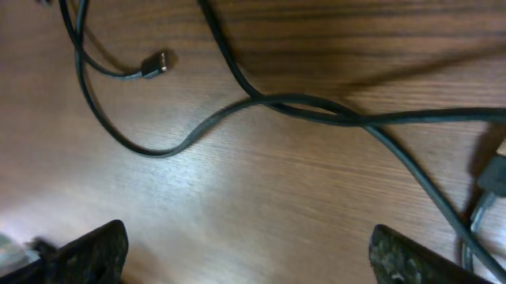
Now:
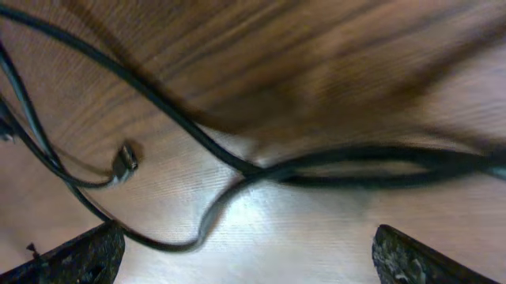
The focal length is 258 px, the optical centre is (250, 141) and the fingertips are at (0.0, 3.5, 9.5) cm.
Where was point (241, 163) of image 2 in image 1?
[252, 90]
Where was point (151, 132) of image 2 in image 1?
[192, 52]
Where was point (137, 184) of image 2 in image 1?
[151, 88]
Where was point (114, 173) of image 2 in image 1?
[139, 69]
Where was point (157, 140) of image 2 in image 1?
[194, 59]
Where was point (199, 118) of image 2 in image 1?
[238, 56]
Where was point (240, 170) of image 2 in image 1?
[250, 94]
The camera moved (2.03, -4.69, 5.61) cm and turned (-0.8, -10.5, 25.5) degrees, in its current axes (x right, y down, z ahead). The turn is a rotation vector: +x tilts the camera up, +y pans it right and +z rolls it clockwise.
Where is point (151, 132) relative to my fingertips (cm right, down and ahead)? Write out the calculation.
Same point in image 1: (192, 52)
Lens distortion: small
Corrected for the turn = (192, 52) rotated by (0.8, 10.5, -25.5) degrees = (207, 74)
Disparity in y = 74 − 132 = -58 px
Pixels from centre = 74 − 141 = -67 px
Depth = (focal length × move down − pixels from centre × move ahead) / disparity = (258 × (-4.69) − (-67) × 5.61) / (-58) = (-1210.02 − (-375.87)) / (-58) = -834.15 / (-58) = 14.4 cm
Right of the camera = (x − centre x) × depth / focal length = (151 − 250) × 14.4 / 258 = -5.5 cm
Down from the camera = (y − centre y) × depth / focal length = (132 − 141) × 14.4 / 258 = -0.5 cm
Offset = (right, down, depth) − fingertips = (-5.5, -0.5, 14.4) − (0.0, 3.5, 9.5) = (-5.5, -4.0, 4.9) cm
Between the fingers? no
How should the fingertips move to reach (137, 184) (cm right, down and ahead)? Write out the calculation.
Same point in image 1: (151, 88)
Lens distortion: small
Corrected for the turn = (151, 88) rotated by (0.8, 10.5, -25.5) degrees = (188, 123)
Disparity in y = 123 − 184 = -61 px
Pixels from centre = 123 − 141 = -18 px
Depth = (focal length × move down − pixels from centre × move ahead) / disparity = (258 × (-4.69) − (-18) × 5.61) / (-61) = (-1210.02 − (-100.98)) / (-61) = -1109.04 / (-61) = 18.2 cm
Right of the camera = (x − centre x) × depth / focal length = (137 − 250) × 18.2 / 258 = -8.0 cm
Down from the camera = (y − centre y) × depth / focal length = (184 − 141) × 18.2 / 258 = 3.0 cm
Offset = (right, down, depth) − fingertips = (-8.0, 3.0, 18.2) − (0.0, 3.5, 9.5) = (-8.0, -0.5, 8.7) cm
Between the fingers? no
